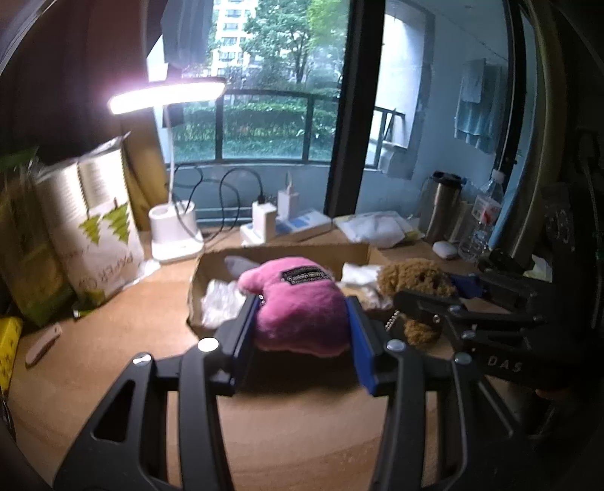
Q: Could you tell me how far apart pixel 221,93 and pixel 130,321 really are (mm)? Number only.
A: 339
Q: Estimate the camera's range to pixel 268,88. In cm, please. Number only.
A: 46.5
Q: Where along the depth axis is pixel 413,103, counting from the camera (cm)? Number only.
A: 172.2
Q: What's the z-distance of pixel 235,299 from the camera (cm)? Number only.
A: 26.6
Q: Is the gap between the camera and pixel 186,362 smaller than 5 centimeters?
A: No.
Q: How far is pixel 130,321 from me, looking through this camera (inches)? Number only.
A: 9.7
